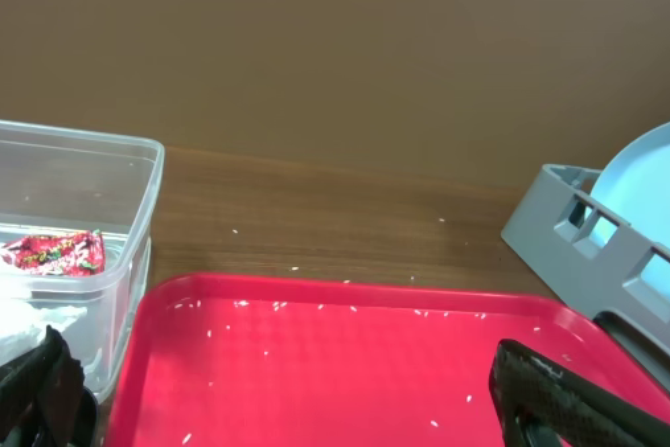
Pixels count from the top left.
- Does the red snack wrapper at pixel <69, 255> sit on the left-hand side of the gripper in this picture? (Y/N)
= Y
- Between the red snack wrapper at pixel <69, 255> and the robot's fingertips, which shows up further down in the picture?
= the robot's fingertips
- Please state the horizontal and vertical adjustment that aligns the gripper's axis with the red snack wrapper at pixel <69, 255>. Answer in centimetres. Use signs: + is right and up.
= (-17.0, -10.7)
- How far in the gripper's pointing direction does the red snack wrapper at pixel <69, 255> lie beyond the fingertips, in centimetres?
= 21.3
